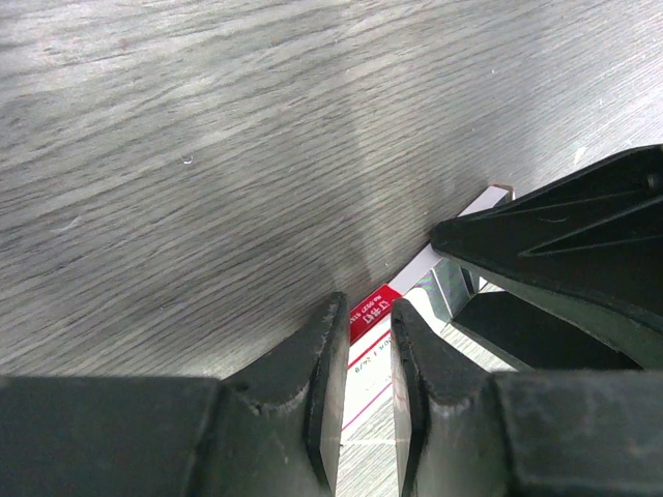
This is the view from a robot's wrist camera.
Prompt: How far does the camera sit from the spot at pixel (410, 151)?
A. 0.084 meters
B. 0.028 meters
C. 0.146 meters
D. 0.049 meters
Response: C

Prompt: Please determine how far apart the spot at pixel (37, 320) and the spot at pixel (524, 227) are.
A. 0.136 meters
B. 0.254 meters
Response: A

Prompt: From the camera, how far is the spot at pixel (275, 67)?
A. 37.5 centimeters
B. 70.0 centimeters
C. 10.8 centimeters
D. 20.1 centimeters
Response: C

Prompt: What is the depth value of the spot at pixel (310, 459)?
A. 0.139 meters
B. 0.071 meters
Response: B

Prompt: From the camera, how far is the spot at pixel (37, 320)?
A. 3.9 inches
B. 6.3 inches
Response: A

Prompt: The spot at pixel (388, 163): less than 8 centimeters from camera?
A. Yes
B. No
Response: B

